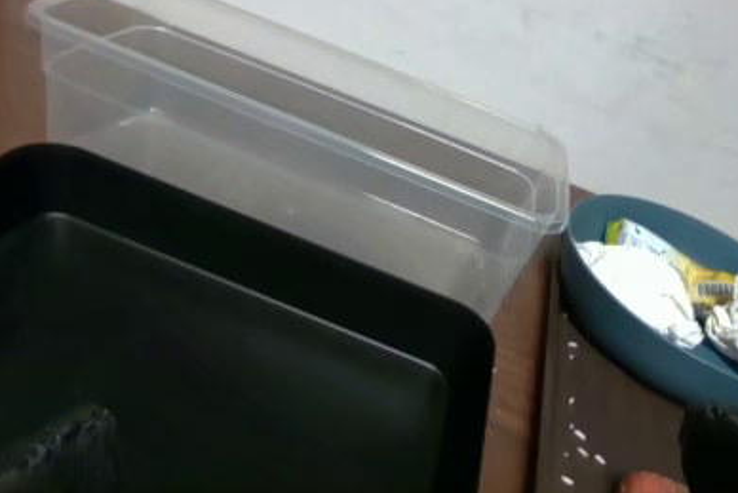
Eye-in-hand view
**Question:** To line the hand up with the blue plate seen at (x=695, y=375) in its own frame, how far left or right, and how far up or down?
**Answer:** 17.7 cm to the right, 17.5 cm down

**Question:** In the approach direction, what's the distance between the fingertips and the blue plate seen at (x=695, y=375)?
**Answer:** Roughly 21.8 cm

